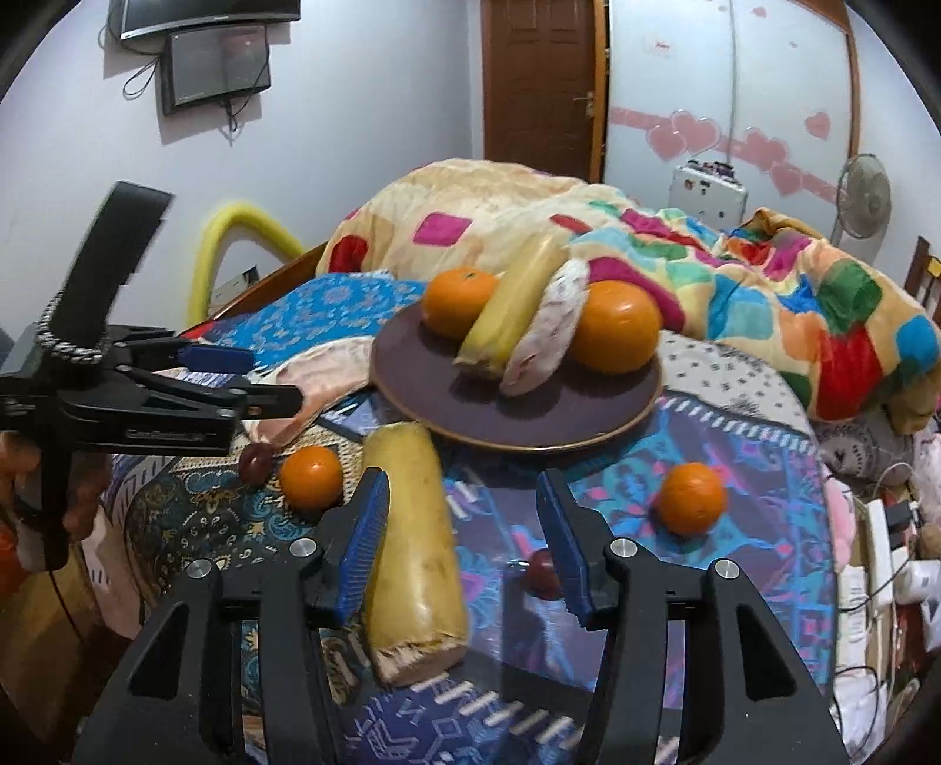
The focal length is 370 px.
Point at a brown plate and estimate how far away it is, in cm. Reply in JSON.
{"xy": [583, 407], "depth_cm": 20.8}
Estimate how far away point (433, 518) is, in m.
0.132
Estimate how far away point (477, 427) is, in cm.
19.3
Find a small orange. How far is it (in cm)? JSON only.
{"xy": [456, 296], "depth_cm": 24.2}
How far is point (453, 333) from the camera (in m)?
0.251
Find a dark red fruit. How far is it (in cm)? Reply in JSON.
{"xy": [256, 461], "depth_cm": 17.1}
